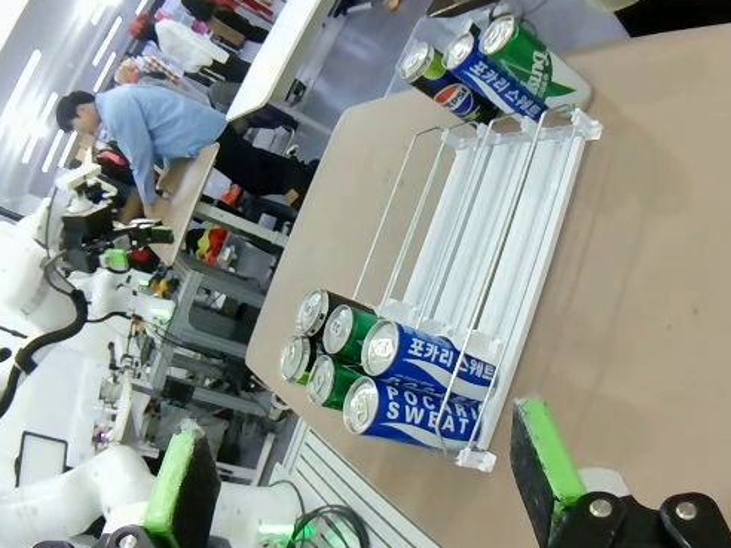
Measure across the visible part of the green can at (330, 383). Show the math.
Physical size ~ 4.4 cm
Edges: (320, 404), (340, 366)
Apparent size = sqrt((340 - 320)**2 + (404 - 366)**2) = 43 px
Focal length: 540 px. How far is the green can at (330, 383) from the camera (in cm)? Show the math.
Distance = focal length * physical size / apparent size = 540 * 4.4 / 43 = 55.3 cm
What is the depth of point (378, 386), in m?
0.461
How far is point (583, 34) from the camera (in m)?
1.848
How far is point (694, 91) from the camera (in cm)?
45.3
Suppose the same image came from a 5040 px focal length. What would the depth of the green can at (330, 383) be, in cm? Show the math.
Distance = focal length * physical size / apparent size = 5040 * 4.4 / 43 = 515.7 cm
